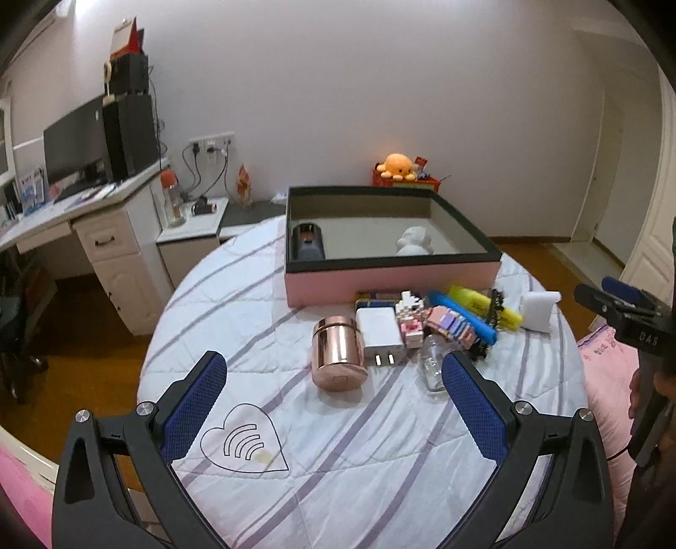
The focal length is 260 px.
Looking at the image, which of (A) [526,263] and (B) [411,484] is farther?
(A) [526,263]

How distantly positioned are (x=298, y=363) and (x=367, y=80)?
1.365m

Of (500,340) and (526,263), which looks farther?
(526,263)

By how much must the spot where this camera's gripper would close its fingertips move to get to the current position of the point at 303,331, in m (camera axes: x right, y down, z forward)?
(-0.029, 0.020, 0.131)

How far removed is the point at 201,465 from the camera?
14.2 cm

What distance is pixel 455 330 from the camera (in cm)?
21.5

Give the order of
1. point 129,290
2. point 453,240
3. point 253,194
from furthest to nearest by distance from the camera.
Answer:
point 253,194 > point 129,290 > point 453,240

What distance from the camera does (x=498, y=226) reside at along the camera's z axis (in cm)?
180.5

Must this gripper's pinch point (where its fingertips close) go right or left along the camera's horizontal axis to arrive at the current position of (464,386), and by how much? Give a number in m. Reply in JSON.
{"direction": "right", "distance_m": 0.051}

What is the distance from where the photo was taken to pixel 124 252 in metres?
0.777

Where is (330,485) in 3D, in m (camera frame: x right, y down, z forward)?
(-0.001, 0.148, 0.142)

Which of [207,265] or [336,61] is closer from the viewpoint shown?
[207,265]

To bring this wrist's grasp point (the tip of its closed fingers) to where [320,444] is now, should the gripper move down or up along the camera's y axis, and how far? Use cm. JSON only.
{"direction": "down", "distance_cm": 9.2}

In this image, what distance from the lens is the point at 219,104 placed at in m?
0.971

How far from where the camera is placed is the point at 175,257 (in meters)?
1.012

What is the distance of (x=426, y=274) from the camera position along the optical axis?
0.950 feet

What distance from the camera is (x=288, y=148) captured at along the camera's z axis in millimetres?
1201

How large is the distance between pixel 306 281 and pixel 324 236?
15.3 centimetres

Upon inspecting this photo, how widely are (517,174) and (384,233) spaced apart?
189.6 centimetres

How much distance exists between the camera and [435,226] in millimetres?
458

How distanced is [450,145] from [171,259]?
1655 millimetres

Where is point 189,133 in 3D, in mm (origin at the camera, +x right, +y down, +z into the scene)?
(-710, -722, 1016)

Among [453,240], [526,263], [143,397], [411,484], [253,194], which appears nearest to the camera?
[411,484]

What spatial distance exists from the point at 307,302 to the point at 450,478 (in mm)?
229

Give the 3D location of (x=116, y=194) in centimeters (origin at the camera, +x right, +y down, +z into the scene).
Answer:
(-74.8, -28.9, 64.0)

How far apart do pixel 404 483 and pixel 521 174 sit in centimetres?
222.4

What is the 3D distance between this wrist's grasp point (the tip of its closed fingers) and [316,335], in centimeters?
9.2
